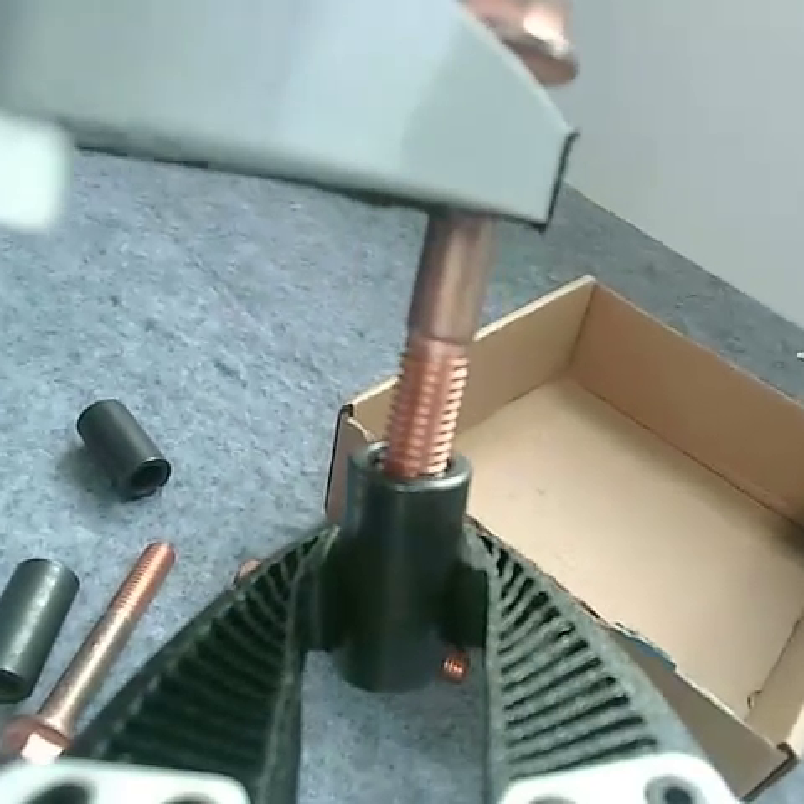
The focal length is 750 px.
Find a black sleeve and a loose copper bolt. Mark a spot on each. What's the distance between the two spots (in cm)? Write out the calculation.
Black sleeve: at (396, 561), depth ≈ 10.7 cm
Loose copper bolt: at (94, 650), depth ≈ 20.1 cm
Offset in the image plane ≈ 9.6 cm
Depth offset = 20.1 − 10.7 = 9.4 cm
Straight-line distance = √(offset in the image plane² + depth offset²) = √(9.6² + 9.4²) = 13.4 cm
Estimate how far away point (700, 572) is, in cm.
28.4
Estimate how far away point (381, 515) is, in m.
0.105
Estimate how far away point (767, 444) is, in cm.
31.0
